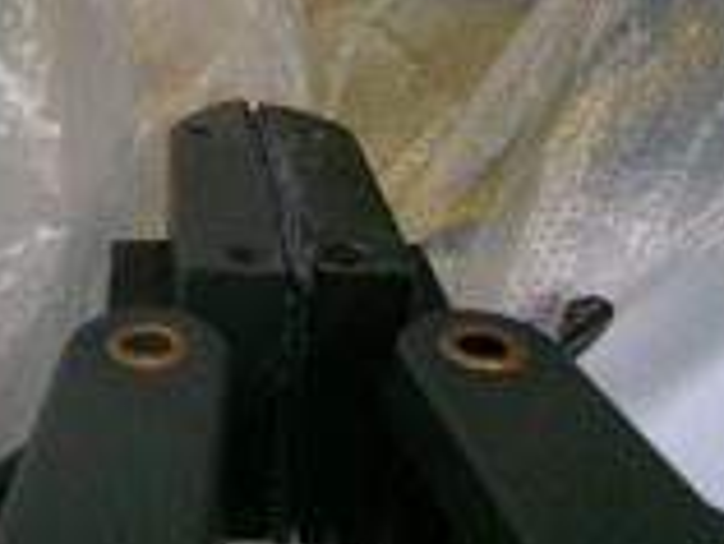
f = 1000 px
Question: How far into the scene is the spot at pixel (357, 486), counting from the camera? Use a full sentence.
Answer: The range from the camera to the spot at pixel (357, 486) is 3.4 in.

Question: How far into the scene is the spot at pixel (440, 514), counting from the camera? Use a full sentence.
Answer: The range from the camera to the spot at pixel (440, 514) is 3.0 in.

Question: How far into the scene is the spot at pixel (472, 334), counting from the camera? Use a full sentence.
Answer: The range from the camera to the spot at pixel (472, 334) is 3.1 in.

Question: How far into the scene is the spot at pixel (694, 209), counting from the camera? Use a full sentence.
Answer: The range from the camera to the spot at pixel (694, 209) is 5.1 in.

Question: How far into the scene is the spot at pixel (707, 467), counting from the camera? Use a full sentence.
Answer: The range from the camera to the spot at pixel (707, 467) is 4.9 in.

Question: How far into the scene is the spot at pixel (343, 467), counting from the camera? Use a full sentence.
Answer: The range from the camera to the spot at pixel (343, 467) is 3.3 in.

